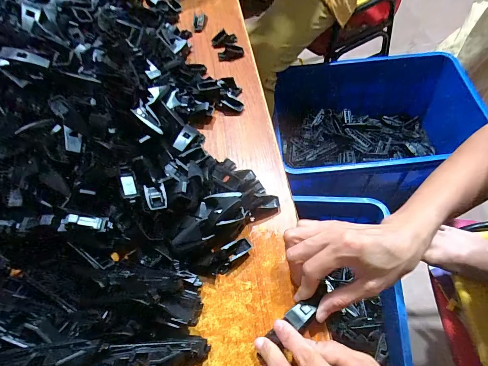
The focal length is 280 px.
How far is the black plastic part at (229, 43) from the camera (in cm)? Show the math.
Opposite edges: (220, 30), (234, 60)
Physical size ≈ 5.3 cm
Apparent size = sqrt((234 - 220)^2 + (60 - 30)^2) = 33 px
Distance = focal length * physical size / apparent size = 280 * 5.3 / 33 = 45.0 cm
